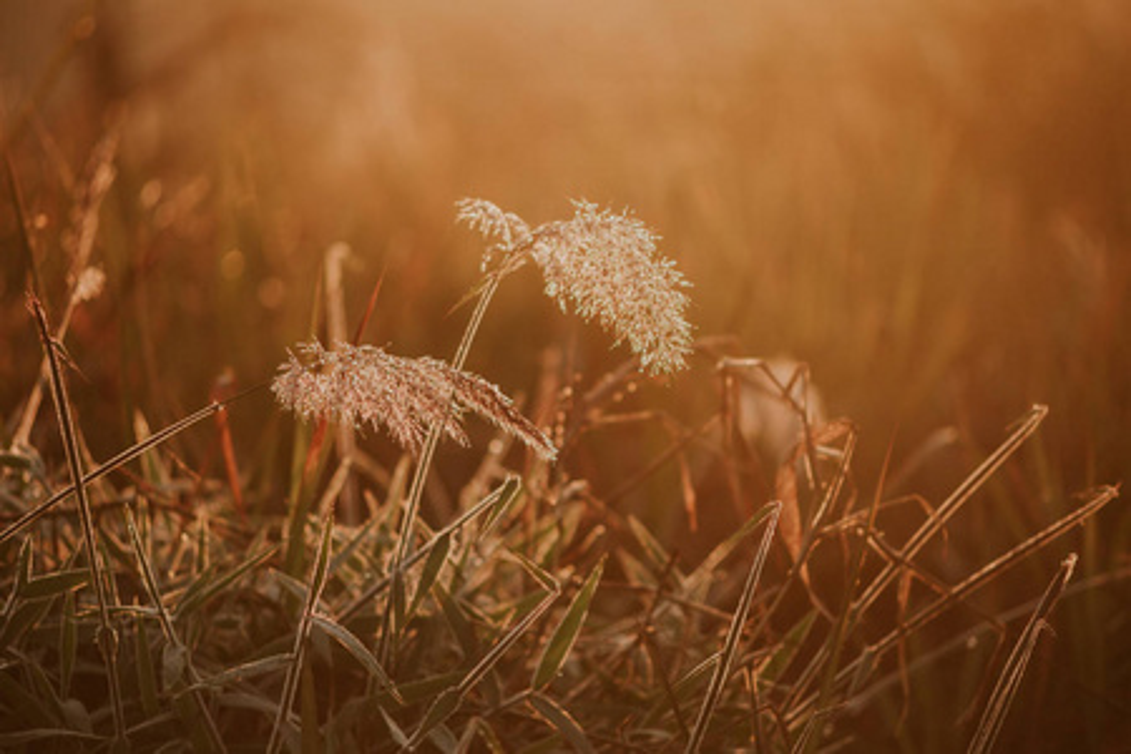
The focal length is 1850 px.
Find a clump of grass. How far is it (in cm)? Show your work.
Location: (395, 395)
Opposite edges: (275, 378), (551, 443)
Span in the image = sqrt((551 - 275)^2 + (443 - 378)^2) = 284 px
Real span ≈ 15.6 cm
Distance from the camera = focal length * real span / span in the image = 1850 * 15.6 / 284 = 101.6 cm
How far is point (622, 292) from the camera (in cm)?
106.1
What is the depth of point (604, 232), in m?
1.068
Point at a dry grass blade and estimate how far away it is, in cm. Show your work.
Location: (89, 524)
Opposite edges: (33, 297), (124, 740)
Span in the image = sqrt((124 - 33)^2 + (740 - 297)^2) = 452 px
Real span ≈ 27.2 cm
Distance from the camera = focal length * real span / span in the image = 1850 * 27.2 / 452 = 111.3 cm
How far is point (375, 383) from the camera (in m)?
1.009
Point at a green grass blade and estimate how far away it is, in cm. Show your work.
Location: (566, 632)
Opposite edges: (536, 689), (604, 559)
Span in the image = sqrt((604 - 536)^2 + (689 - 559)^2) = 147 px
Real span ≈ 9.7 cm
Distance from the camera = focal length * real span / span in the image = 1850 * 9.7 / 147 = 122.1 cm
